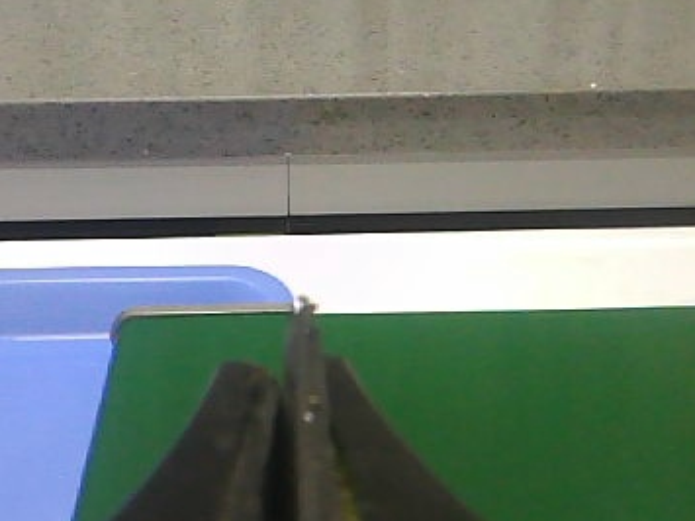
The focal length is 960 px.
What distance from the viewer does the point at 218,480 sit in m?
0.08

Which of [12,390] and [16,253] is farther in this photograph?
[16,253]

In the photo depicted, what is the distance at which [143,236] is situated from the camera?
0.60m

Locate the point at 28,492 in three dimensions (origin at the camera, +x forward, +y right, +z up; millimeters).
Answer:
(420, -140, -101)

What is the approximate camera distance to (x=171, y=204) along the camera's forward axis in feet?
1.95

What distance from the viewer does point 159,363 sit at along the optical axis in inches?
15.60

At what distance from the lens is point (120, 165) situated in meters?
0.57

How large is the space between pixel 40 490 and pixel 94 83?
25.7 cm

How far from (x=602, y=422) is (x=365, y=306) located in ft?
0.63

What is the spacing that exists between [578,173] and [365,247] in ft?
0.46

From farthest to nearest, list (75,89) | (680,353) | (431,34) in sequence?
(431,34) → (75,89) → (680,353)

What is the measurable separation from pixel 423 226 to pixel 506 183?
0.06 m

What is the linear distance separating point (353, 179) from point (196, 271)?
0.429ft

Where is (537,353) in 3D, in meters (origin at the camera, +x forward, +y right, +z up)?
(0.407, 0.078, -0.038)

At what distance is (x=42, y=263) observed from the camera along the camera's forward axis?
1.872 feet

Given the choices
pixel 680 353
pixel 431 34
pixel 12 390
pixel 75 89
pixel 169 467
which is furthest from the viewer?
pixel 431 34

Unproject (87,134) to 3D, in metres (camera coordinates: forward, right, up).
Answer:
(0.559, -0.155, 0.075)

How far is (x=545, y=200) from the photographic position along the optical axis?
2.020 feet

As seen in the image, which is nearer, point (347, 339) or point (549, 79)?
point (347, 339)

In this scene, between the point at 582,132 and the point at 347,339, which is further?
the point at 582,132

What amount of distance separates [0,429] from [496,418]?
23.3cm

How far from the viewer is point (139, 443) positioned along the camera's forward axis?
361 mm

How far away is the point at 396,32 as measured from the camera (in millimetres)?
650
